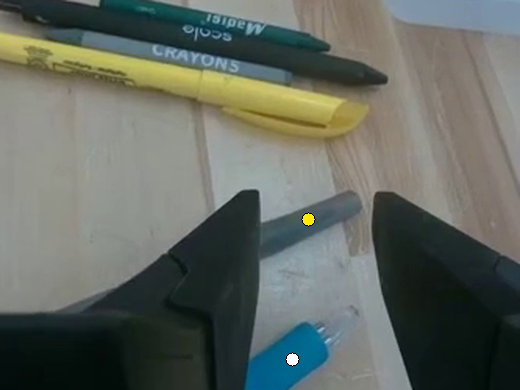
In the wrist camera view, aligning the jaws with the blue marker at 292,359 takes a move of 0 centimetres left and 6 centimetres down.
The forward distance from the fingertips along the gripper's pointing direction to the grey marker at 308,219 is 5 centimetres.
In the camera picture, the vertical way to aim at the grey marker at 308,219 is down.
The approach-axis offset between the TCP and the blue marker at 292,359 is 2 centimetres.
